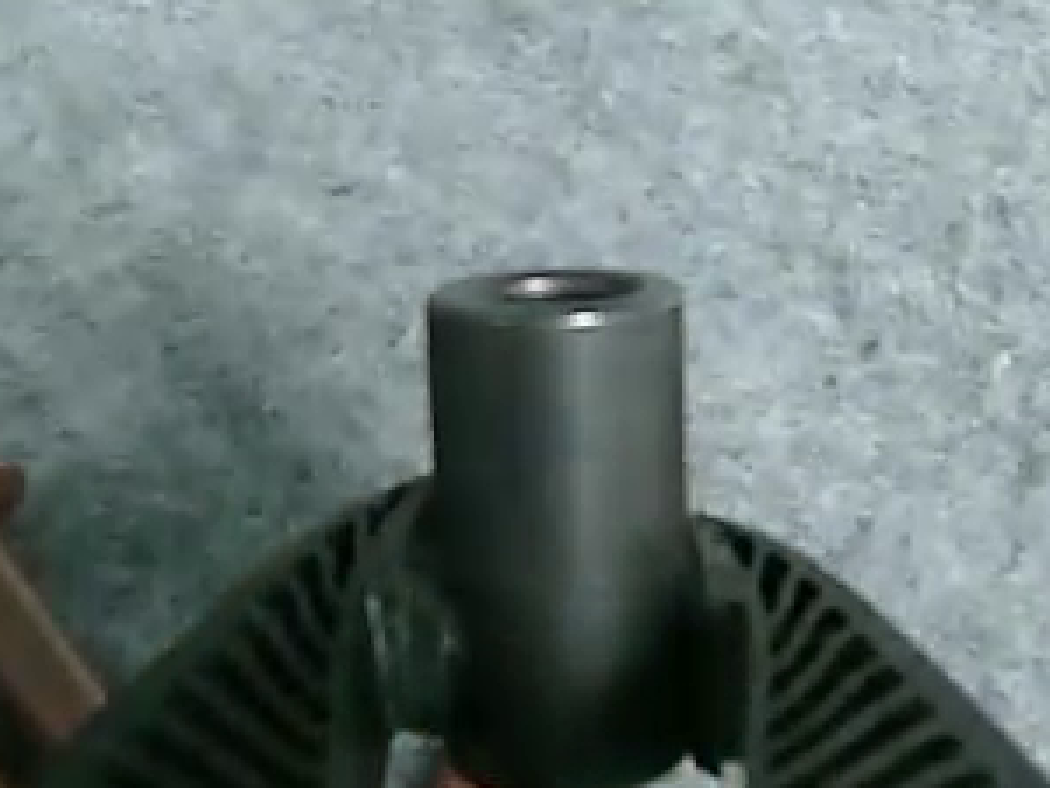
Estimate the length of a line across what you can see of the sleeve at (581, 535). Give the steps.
True size ≈ 2.0 cm
Opposite edges: (425, 535), (694, 535)
Size in the image = 694 - 425 = 269 px
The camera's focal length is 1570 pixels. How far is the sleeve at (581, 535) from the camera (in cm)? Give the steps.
Distance = focal length * true size / size in the image = 1570 * 2.0 / 269 = 11.7 cm
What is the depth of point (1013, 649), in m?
0.20
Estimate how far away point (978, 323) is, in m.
0.23
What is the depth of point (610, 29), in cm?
25.4
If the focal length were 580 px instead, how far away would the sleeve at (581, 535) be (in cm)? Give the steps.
Distance = focal length * true size / size in the image = 580 * 2.0 / 269 = 4.3 cm
